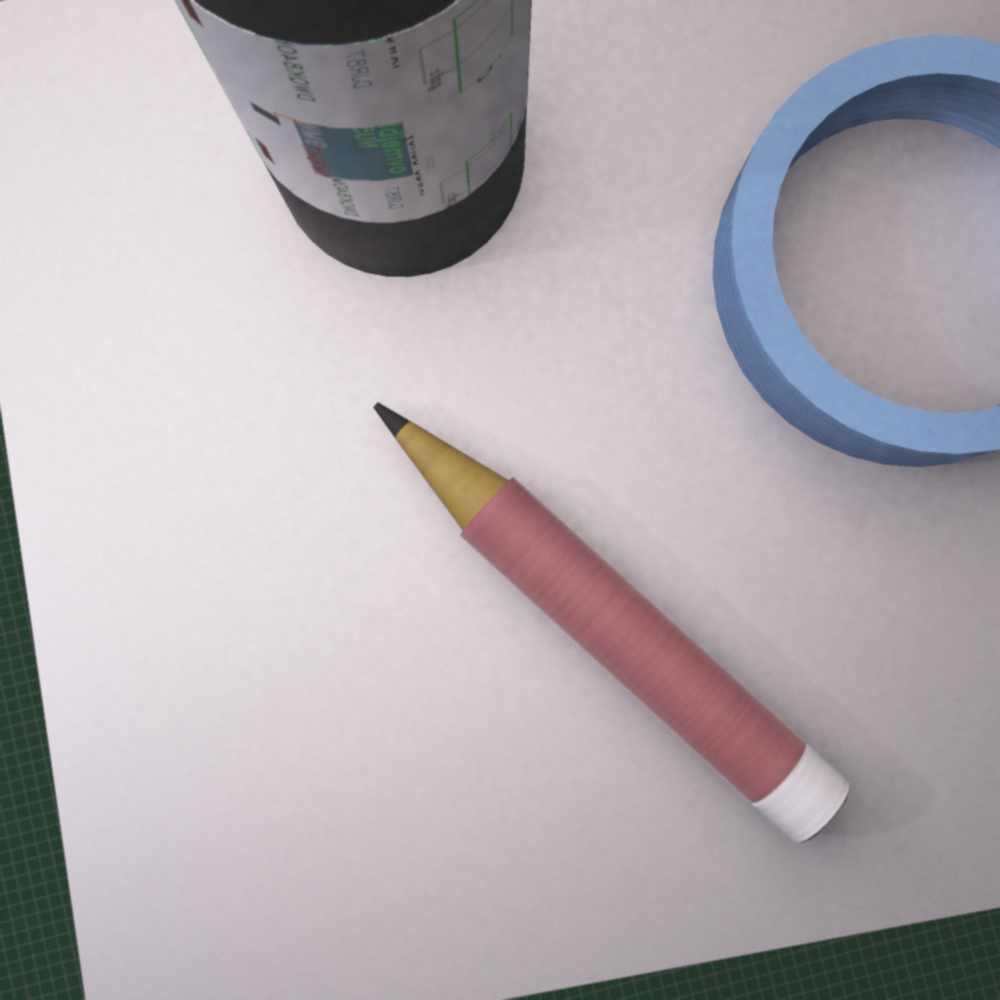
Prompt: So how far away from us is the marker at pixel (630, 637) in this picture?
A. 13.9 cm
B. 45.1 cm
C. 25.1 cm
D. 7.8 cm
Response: C

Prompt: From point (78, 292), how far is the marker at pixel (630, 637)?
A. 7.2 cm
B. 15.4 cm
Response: B

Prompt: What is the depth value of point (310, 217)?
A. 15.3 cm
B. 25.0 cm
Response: B

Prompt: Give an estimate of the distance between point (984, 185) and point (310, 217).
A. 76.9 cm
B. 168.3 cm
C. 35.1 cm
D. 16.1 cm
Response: D

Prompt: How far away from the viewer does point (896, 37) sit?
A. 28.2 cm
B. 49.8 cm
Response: A

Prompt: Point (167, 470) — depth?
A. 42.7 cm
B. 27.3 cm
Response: B

